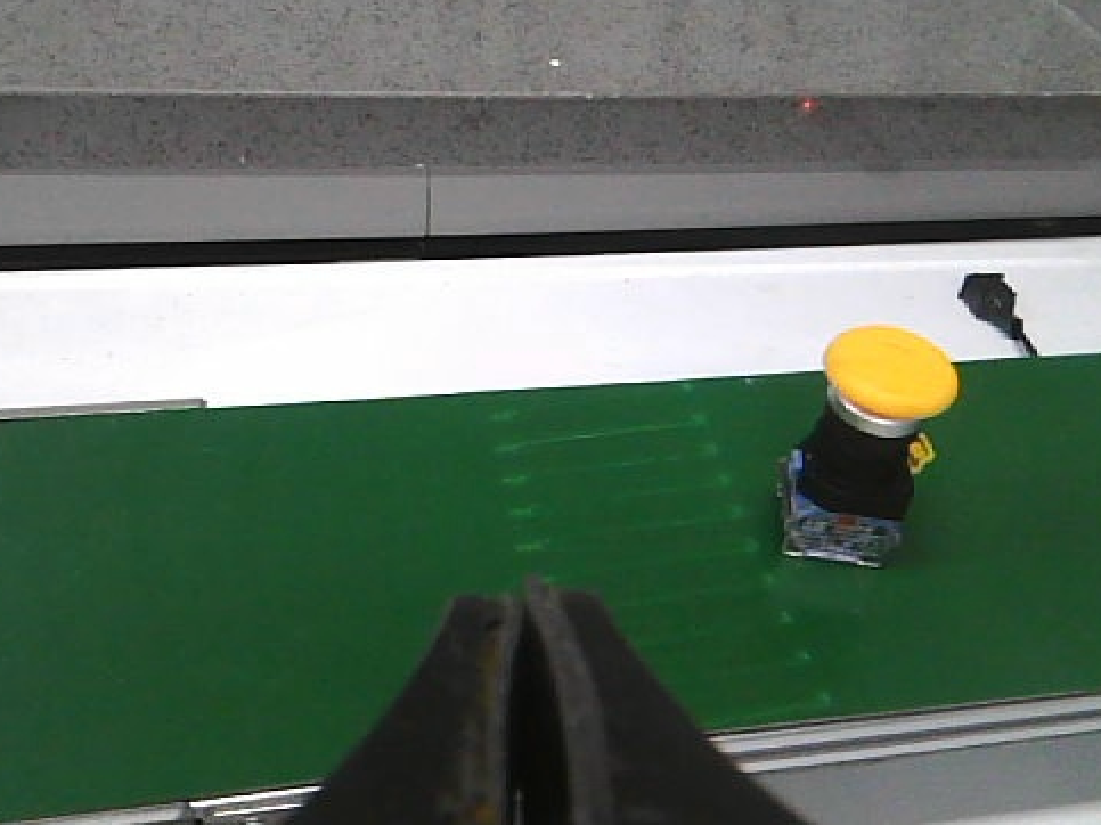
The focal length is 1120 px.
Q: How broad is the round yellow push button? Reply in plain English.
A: Just about 0.038 metres.
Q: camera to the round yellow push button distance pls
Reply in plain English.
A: 0.330 metres or so.
